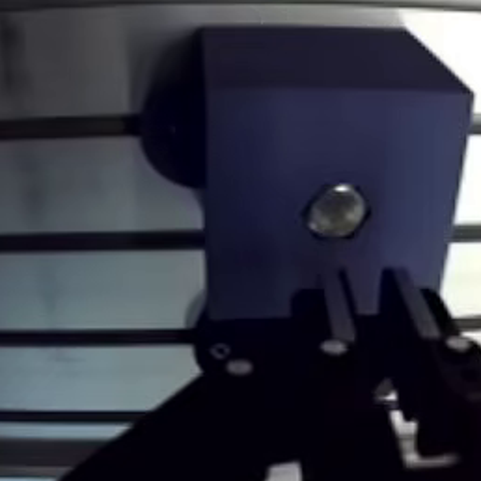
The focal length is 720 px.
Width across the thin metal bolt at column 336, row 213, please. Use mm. Approximately 17 mm.
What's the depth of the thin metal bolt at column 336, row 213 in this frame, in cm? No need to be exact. 21 cm.
